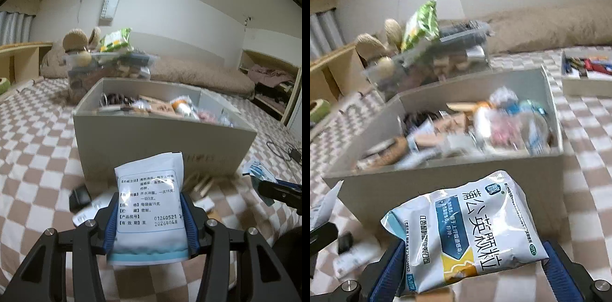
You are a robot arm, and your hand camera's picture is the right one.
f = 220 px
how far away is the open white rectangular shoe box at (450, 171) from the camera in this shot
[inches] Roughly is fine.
Roughly 7 inches
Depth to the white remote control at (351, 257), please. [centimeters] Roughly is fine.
Roughly 26 centimeters
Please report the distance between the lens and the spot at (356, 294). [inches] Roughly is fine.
Roughly 2 inches
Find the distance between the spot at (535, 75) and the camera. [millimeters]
Roughly 356 millimeters
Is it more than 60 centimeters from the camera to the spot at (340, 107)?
Yes
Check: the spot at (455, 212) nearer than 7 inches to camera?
Yes
